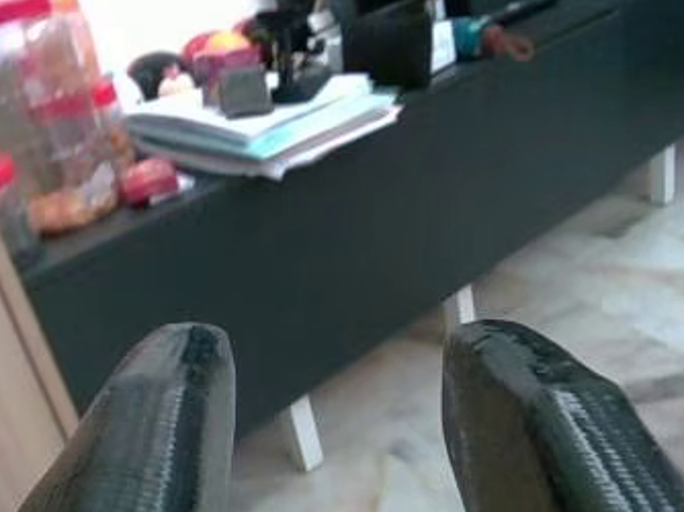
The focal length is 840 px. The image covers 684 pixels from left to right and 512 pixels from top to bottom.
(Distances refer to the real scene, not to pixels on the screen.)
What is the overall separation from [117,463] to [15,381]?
2.308ft

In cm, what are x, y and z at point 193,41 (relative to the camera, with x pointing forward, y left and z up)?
(136.4, 24.5, 35.3)

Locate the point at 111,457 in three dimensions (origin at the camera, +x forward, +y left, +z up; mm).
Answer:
(66, 19, -16)

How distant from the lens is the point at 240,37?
1347 millimetres

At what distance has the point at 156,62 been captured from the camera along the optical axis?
1.282 metres

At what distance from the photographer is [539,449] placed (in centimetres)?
7.0

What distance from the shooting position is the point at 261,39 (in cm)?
138.2

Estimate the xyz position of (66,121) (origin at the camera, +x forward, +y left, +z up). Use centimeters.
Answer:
(93.3, 31.5, 15.4)

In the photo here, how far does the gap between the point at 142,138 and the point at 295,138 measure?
0.880ft

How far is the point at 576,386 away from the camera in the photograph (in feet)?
0.246

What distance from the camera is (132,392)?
2.92 inches

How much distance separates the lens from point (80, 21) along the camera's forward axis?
3.469ft

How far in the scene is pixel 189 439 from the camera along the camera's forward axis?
0.070 m

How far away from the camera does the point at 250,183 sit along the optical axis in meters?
1.014

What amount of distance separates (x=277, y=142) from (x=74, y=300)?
30.0cm
